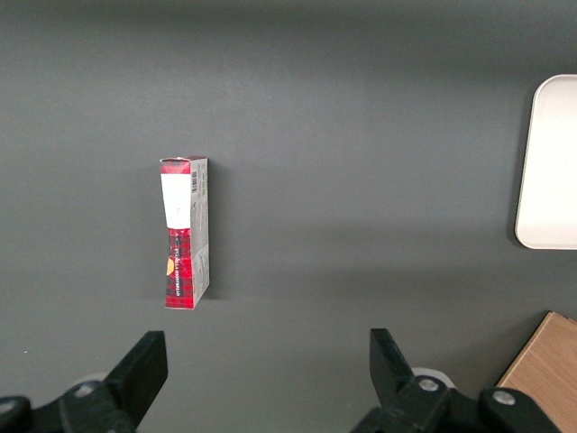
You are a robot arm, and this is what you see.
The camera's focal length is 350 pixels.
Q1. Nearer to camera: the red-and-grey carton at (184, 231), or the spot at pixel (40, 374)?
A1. the red-and-grey carton at (184, 231)

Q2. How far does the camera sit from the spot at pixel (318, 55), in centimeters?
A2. 50.2 centimeters

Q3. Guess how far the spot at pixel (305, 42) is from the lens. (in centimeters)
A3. 49.9 centimeters

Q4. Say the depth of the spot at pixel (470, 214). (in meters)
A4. 0.551 meters

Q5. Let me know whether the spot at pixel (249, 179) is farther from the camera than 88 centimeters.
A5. no

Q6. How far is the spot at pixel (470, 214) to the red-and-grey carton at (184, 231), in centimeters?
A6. 43.4 centimeters

